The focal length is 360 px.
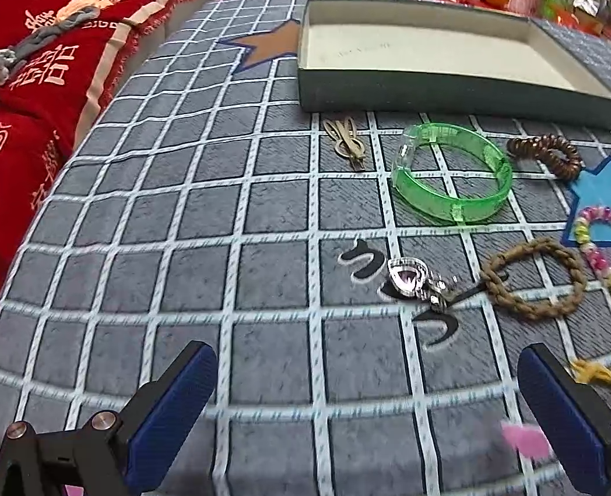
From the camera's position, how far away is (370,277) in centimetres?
16.5

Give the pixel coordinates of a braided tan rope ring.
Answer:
[534, 278]

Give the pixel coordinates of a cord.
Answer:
(610, 382)

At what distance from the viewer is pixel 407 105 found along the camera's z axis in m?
0.238

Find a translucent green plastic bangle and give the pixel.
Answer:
(452,181)

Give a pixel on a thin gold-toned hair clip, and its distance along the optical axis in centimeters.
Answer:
(346, 135), 22.5 centimeters

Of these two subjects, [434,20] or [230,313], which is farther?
[434,20]

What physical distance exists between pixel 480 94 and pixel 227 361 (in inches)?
9.47

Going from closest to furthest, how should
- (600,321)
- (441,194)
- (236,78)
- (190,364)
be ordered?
(190,364) < (600,321) < (441,194) < (236,78)

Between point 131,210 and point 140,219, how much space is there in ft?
0.040

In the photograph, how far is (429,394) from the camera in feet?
0.424

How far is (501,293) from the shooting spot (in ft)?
0.480

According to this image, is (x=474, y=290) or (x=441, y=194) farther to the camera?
(x=441, y=194)

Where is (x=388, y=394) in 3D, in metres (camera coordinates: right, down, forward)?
(0.031, 0.058, 0.131)

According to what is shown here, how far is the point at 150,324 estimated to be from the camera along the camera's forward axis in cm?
15.9

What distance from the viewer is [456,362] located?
0.135 meters

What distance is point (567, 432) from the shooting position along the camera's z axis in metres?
0.061

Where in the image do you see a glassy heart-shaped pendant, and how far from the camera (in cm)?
(408, 277), 15.8 cm

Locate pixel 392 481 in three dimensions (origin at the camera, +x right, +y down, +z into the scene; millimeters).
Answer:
(28, 87, 110)

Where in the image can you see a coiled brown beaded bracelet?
[545, 155]

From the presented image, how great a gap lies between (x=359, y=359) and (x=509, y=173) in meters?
0.137

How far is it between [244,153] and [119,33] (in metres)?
1.061

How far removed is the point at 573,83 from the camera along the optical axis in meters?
0.276
